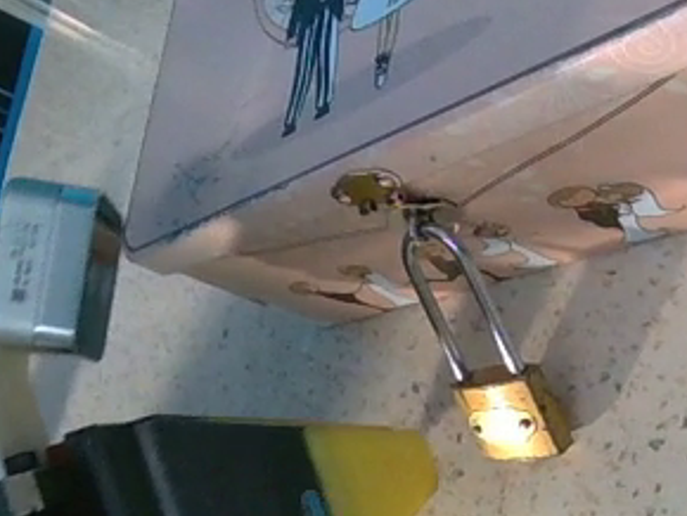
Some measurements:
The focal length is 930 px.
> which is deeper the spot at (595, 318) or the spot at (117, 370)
spot at (117, 370)
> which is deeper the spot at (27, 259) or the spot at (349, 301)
spot at (349, 301)
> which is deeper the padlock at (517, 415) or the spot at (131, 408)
spot at (131, 408)
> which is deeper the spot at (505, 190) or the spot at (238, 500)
spot at (505, 190)
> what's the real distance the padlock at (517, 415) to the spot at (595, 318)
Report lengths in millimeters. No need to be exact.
39
